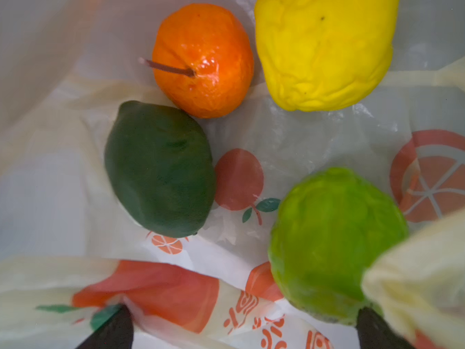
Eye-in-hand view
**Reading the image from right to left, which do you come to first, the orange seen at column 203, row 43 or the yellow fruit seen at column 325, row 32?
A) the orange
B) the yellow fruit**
B) the yellow fruit

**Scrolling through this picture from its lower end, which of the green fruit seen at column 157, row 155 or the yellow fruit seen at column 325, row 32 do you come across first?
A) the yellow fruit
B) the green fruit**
B) the green fruit

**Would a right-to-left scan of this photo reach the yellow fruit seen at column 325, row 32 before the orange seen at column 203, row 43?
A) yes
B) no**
A) yes

